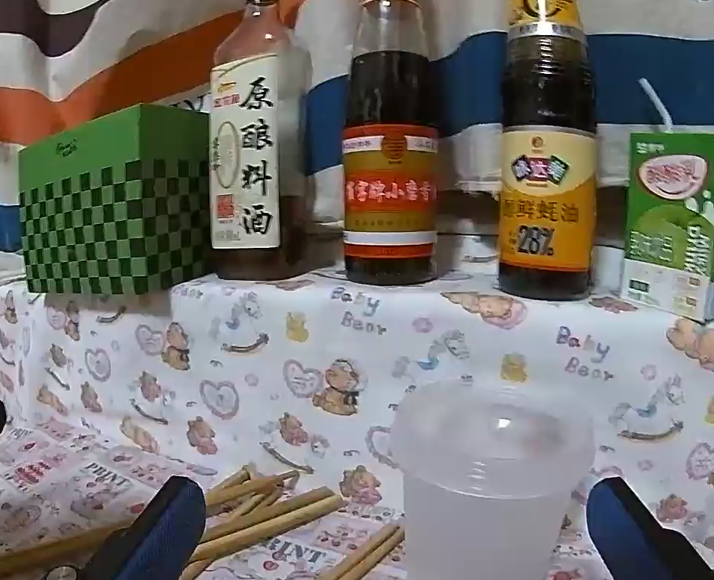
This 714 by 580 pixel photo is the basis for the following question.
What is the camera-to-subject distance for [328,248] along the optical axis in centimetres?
35.9

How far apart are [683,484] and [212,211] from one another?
0.38 metres

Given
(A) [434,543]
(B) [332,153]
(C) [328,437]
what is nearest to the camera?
(A) [434,543]

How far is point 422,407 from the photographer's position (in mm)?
230

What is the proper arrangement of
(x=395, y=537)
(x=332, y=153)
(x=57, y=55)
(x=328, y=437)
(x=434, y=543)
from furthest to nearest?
(x=57, y=55) > (x=332, y=153) > (x=328, y=437) > (x=395, y=537) > (x=434, y=543)

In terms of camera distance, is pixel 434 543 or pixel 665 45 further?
pixel 665 45

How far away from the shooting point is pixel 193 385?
1.060 feet

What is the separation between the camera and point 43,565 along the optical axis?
0.20 metres

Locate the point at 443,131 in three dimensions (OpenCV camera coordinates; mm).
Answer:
(60, -116, 314)

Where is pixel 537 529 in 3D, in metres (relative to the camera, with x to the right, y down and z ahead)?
(0.077, 0.103, 0.167)

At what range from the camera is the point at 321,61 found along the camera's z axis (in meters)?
0.31

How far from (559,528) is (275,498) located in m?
0.19

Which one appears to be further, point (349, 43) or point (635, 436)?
point (349, 43)

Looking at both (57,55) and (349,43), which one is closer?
(349,43)

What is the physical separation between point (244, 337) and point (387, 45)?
21.5 cm

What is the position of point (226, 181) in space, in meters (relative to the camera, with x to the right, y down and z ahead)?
(-0.094, -0.079, 0.316)

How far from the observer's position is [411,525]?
193 millimetres

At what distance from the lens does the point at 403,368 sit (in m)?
0.27

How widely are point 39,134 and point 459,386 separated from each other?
48.6 centimetres

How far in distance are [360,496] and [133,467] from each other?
193 mm

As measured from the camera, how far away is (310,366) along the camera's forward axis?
28.5 centimetres

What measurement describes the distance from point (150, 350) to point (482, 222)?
27.7 centimetres

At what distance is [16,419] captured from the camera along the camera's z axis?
1.366ft
